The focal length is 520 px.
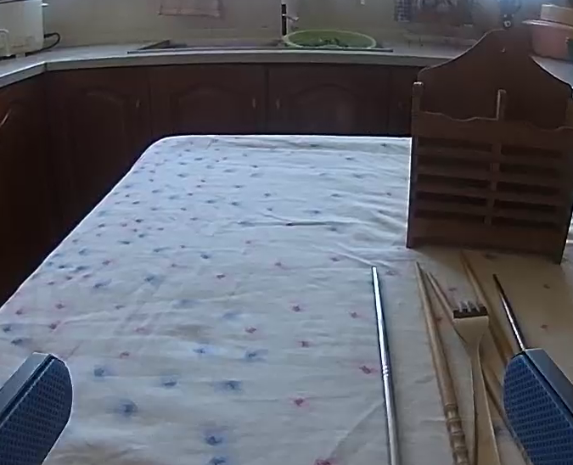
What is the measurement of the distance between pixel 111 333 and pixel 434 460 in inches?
8.29

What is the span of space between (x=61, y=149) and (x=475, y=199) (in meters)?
1.476

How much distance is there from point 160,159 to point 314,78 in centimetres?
89.1

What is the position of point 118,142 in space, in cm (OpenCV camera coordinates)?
(-52.2, -27.4, 155.5)

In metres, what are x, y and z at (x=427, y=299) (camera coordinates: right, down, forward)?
(0.099, 0.048, 0.359)

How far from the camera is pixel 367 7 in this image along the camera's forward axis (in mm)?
1832

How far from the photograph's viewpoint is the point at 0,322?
0.323m

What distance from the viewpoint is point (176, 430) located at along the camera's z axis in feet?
0.815

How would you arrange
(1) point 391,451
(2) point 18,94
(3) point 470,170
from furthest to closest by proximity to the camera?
(2) point 18,94, (3) point 470,170, (1) point 391,451

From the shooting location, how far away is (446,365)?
0.967ft

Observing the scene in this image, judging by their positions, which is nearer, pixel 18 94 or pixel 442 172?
pixel 442 172

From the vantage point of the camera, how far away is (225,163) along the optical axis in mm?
649

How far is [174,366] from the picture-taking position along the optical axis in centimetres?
29.6

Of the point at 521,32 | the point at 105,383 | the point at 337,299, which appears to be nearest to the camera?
the point at 105,383

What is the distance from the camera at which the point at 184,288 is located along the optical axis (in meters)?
0.375

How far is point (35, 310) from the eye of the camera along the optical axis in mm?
340

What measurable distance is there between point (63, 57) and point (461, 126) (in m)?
1.534

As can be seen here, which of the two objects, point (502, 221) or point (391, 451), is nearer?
point (391, 451)

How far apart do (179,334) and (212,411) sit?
0.074m

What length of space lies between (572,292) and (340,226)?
215 mm

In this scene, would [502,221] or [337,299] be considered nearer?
[337,299]

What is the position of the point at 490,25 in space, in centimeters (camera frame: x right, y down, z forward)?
(74.2, -74.1, 169.6)

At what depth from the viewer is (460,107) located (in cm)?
43.7
